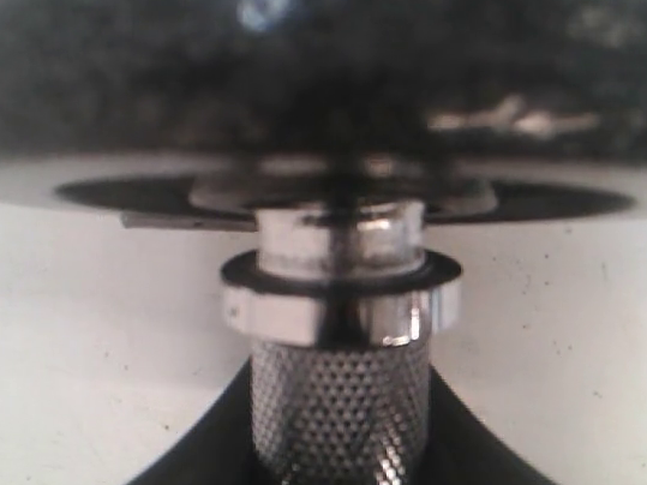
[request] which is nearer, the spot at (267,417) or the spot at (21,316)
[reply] spot at (267,417)
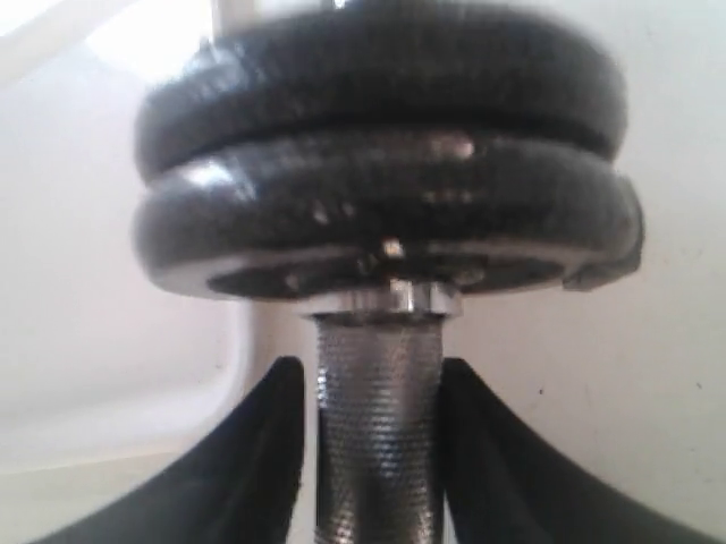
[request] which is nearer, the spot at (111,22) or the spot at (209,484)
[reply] spot at (209,484)
